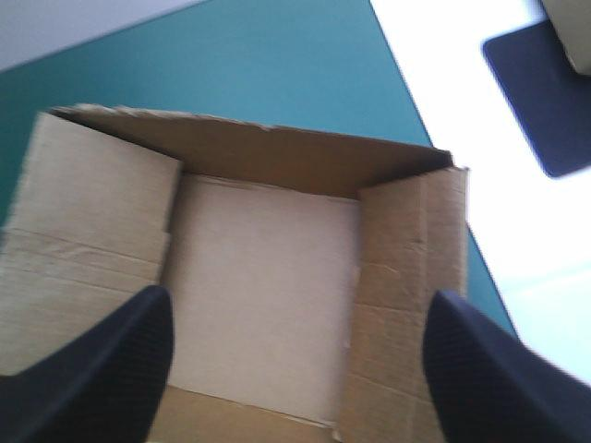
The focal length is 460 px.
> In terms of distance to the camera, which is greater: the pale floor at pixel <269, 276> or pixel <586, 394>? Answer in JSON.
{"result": "pale floor at pixel <269, 276>"}
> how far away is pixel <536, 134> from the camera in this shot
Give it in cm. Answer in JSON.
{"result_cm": 38.0}
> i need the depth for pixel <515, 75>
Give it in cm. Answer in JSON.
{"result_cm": 39.6}
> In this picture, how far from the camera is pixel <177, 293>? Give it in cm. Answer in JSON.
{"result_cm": 37.1}
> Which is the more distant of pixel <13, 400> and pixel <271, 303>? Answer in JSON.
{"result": "pixel <271, 303>"}
